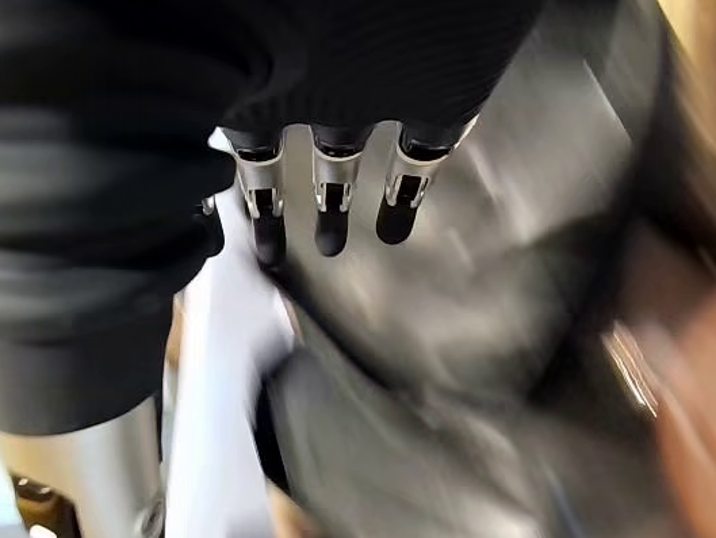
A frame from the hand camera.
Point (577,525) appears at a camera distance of 17.8 cm.
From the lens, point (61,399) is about 6.3 cm away.
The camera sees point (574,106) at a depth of 18.9 cm.
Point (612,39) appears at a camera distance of 17.4 cm.
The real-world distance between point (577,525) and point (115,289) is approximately 20.0 cm.
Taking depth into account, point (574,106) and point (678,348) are 10.0 cm apart.
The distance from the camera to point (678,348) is 16.3 cm.
